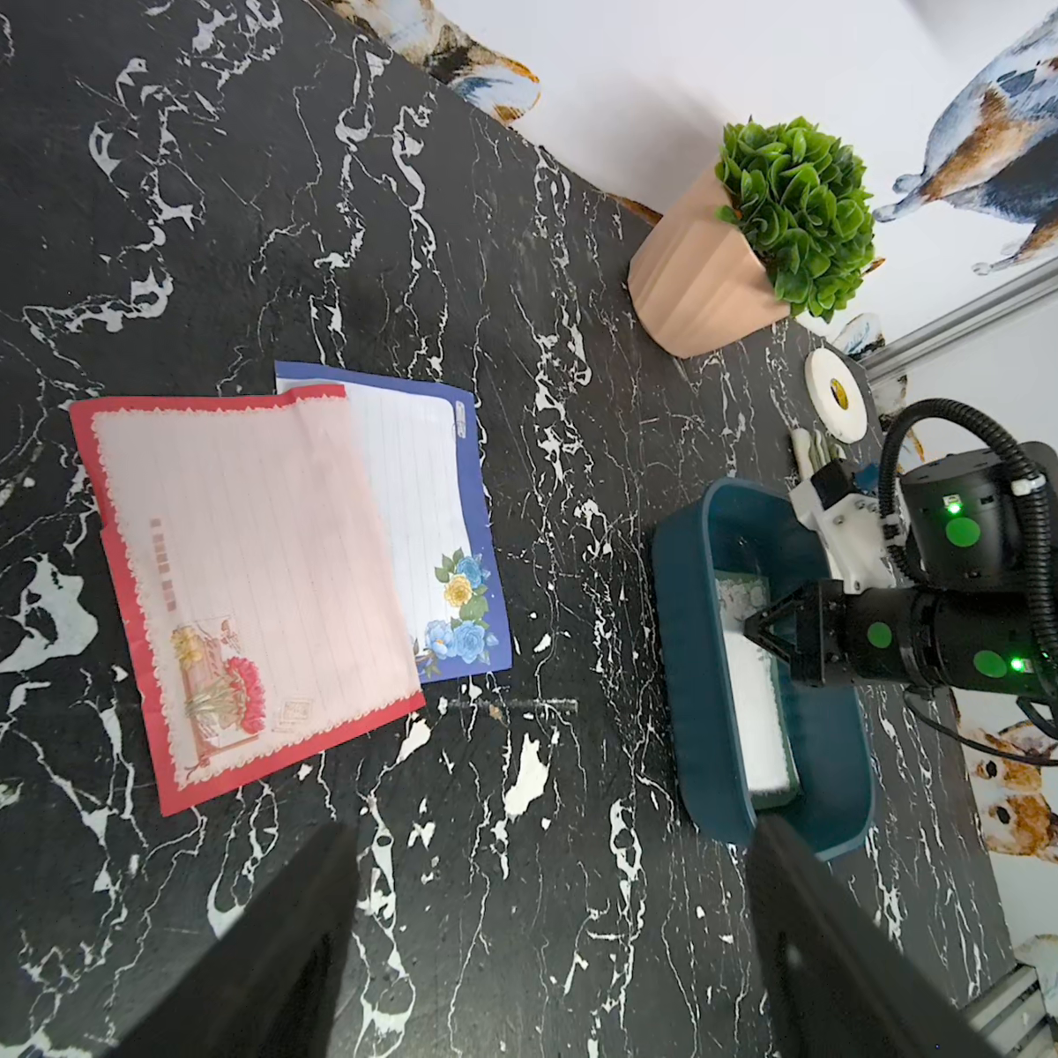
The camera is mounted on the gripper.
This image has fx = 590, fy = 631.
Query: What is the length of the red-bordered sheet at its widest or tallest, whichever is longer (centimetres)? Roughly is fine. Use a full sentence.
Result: A ruler laid along the red-bordered sheet would read about 16cm.
